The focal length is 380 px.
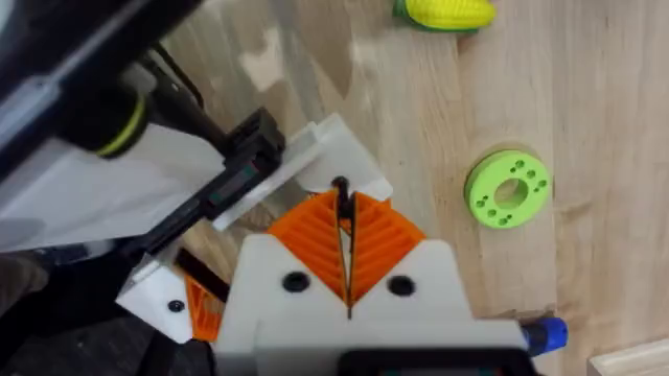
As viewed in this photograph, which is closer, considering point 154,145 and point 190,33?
point 154,145

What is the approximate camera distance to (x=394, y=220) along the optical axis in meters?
0.173

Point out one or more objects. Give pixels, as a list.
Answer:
- yellow toy vegetable (450,13)

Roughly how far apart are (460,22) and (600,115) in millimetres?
203

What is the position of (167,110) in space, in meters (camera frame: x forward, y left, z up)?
(0.182, 0.082, 0.034)

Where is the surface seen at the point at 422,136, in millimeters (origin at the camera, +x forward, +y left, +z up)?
(397, -87, 48)

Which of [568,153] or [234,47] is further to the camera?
[568,153]

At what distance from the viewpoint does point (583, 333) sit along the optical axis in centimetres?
53.7

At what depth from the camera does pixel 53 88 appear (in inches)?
2.63

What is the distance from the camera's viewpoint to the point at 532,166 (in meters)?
0.399

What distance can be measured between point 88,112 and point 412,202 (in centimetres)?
37.6

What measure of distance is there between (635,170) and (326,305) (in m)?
0.464

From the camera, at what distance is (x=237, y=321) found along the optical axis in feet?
0.404

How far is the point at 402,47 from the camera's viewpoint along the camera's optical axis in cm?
35.9

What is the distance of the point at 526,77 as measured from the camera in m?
0.382

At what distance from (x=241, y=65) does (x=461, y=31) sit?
0.203 metres

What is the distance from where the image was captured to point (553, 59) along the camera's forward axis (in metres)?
0.377
